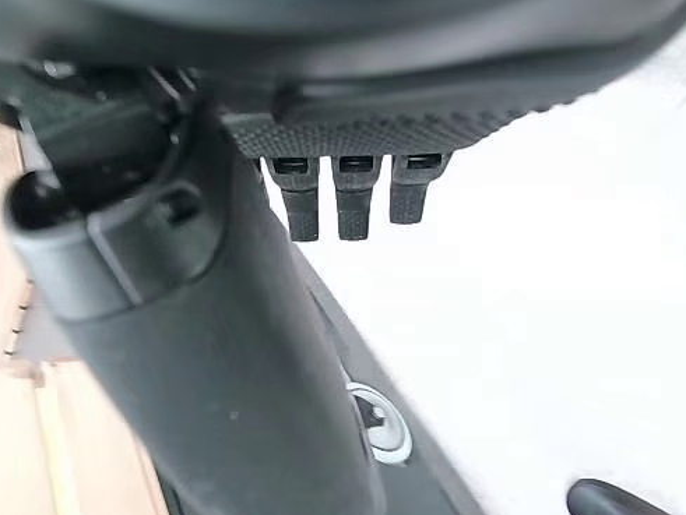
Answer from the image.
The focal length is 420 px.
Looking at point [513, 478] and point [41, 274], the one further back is point [513, 478].
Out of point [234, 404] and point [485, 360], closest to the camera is point [234, 404].
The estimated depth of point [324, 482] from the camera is 7.5 cm.
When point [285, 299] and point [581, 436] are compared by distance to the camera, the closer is point [285, 299].
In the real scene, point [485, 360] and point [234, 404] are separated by 60.7 cm, point to point.
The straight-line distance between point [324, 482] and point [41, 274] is 5.8 cm.
